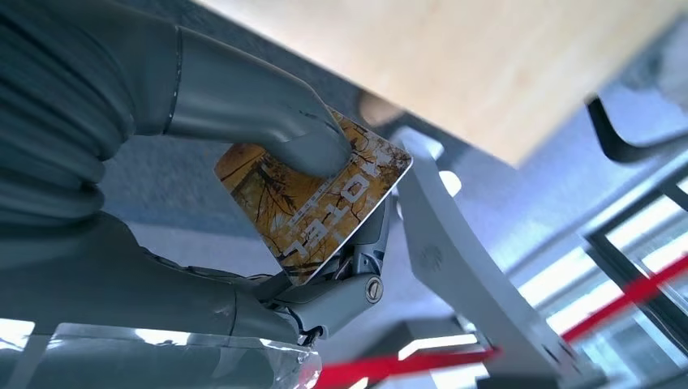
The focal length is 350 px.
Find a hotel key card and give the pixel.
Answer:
(315, 205)

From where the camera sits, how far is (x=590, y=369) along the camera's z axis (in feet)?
3.25
